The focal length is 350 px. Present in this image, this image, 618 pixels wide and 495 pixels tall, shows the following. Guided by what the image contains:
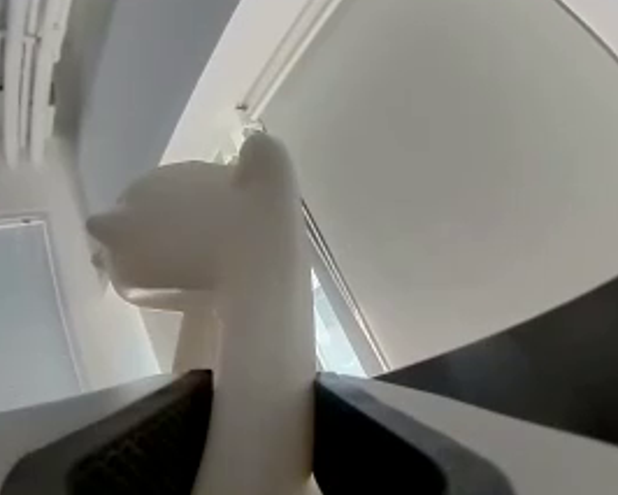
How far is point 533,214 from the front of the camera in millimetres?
546

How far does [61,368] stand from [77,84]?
177.7 cm

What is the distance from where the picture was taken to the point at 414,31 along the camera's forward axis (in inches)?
23.88

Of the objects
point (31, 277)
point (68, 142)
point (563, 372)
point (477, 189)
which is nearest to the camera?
point (563, 372)

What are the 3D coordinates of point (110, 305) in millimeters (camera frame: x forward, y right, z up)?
(1827, -1117, -359)

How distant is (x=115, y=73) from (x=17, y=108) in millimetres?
764

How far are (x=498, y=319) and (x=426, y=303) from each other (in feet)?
0.477

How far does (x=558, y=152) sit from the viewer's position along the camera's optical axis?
19.56 inches

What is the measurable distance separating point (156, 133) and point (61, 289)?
1.265 meters

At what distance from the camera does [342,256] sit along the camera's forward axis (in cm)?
84.4

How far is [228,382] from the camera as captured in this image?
99 mm

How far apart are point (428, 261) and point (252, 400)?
64.8 cm

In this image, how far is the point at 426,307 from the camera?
0.716 meters

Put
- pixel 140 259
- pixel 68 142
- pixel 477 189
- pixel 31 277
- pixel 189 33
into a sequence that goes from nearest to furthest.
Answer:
pixel 140 259 < pixel 477 189 < pixel 189 33 < pixel 31 277 < pixel 68 142

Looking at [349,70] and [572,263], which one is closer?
[572,263]

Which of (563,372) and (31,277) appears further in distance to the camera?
(31,277)

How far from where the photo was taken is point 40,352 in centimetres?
149.0

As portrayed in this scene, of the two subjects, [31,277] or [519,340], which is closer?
[519,340]

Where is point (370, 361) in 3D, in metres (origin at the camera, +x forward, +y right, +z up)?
(0.839, 0.148, -0.272)

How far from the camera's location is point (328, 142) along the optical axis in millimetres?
808

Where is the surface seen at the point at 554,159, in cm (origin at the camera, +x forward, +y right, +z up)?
(50.5, 39.7, 12.9)

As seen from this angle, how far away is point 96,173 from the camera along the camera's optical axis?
1644mm

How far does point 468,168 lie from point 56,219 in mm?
2184
